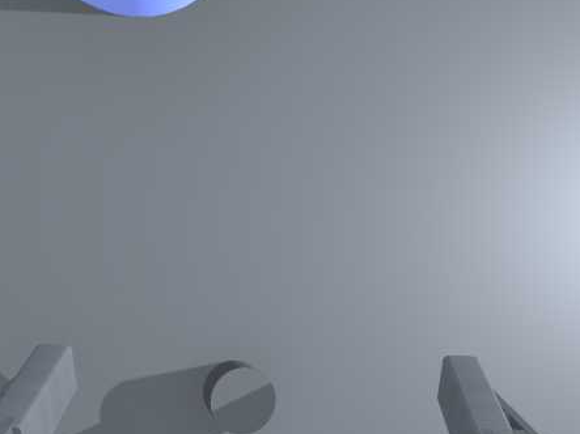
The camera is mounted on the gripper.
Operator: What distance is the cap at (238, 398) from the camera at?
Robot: 15.5 cm
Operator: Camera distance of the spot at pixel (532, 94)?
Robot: 20.8 cm
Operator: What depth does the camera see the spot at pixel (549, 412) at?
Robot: 19.6 cm
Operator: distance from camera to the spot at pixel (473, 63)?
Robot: 20.3 cm
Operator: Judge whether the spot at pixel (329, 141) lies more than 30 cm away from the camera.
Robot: Nope
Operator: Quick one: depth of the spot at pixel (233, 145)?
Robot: 18.0 cm
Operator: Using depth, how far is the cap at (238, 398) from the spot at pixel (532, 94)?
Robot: 14.0 cm
